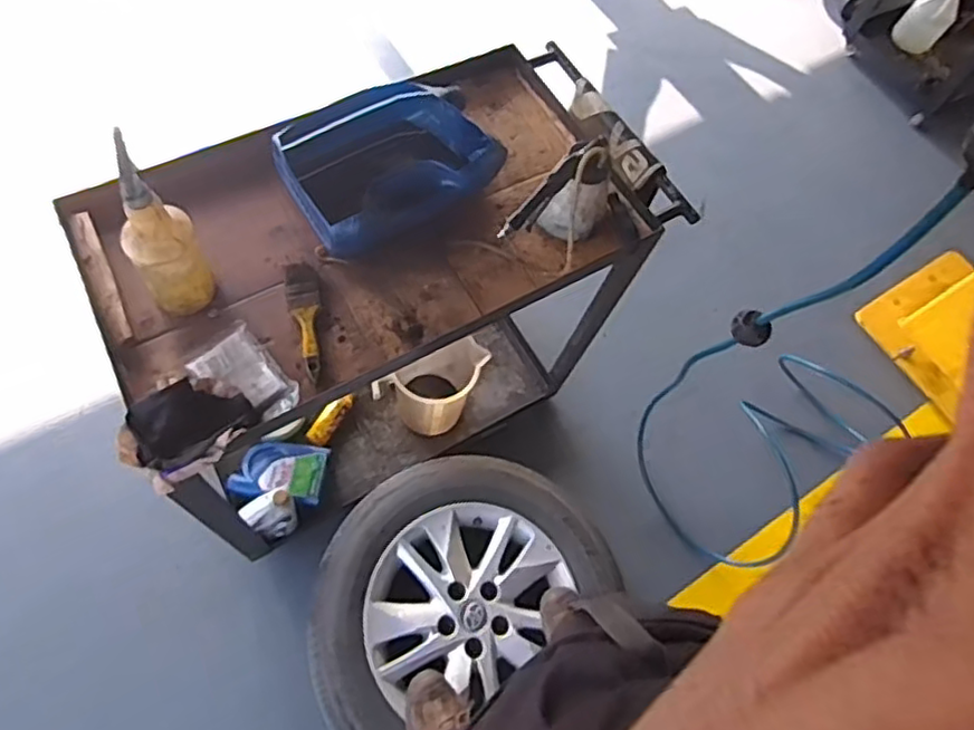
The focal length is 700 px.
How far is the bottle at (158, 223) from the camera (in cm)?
88.0
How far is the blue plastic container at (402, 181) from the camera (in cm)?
107.0
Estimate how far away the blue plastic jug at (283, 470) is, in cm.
153.5
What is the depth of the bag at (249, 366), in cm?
93.5
